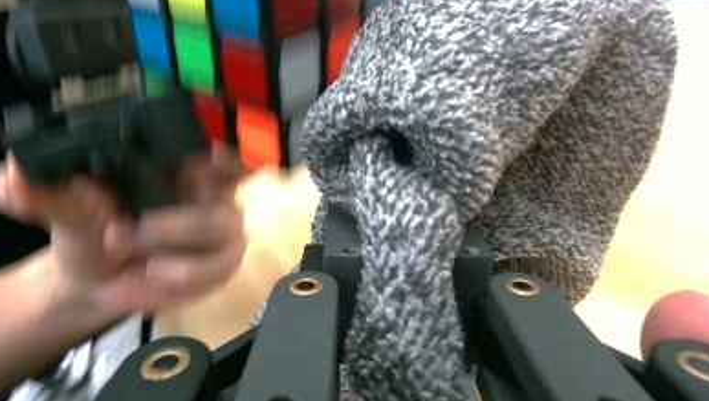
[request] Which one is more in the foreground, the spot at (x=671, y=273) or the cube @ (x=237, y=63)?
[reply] The cube @ (x=237, y=63).
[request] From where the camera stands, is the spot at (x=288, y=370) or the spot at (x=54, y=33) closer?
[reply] The spot at (x=288, y=370).
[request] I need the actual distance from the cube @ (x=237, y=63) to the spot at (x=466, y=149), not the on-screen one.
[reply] 6.1 cm.
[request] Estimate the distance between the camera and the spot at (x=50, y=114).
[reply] 16.1 cm.
